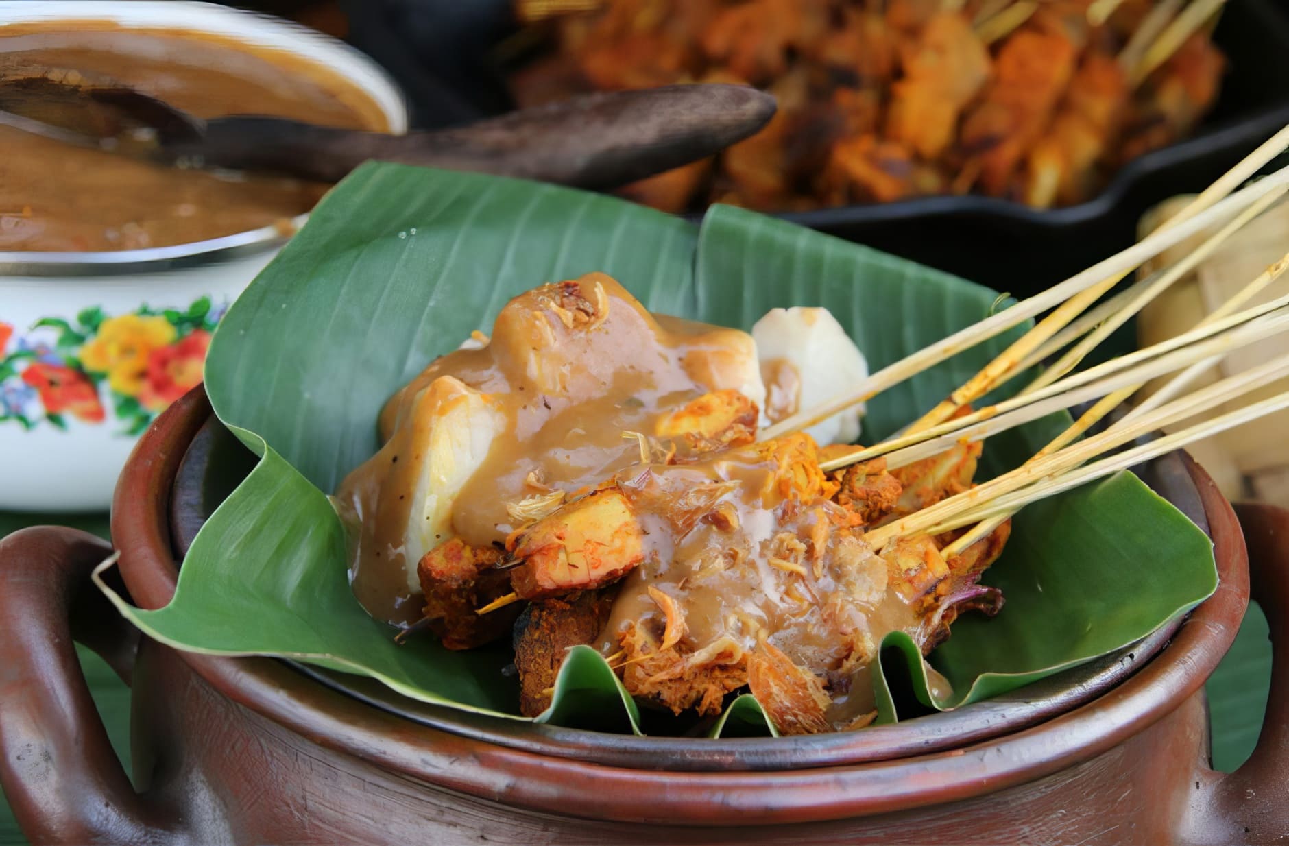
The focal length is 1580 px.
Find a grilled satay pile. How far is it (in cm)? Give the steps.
Pixel: (651, 516)
Edge pixels: (388, 444), (997, 609)
Size in the image = sqrt((997 - 388)^2 + (609 - 444)^2) = 631 px
Real size: about 13.4 cm
Depth = focal length * real size / size in the image = 1580 * 13.4 / 631 = 33.6 cm
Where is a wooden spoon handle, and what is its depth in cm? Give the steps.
Pixel: (512, 137)
Edge pixels: (171, 152), (770, 116)
Size in the image = sqrt((770 - 171)^2 + (152 - 116)^2) = 600 px
Real size: about 17.5 cm
Depth = focal length * real size / size in the image = 1580 * 17.5 / 600 = 46.1 cm
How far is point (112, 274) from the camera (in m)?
0.42
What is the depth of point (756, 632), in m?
0.32
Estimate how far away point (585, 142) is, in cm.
45.9
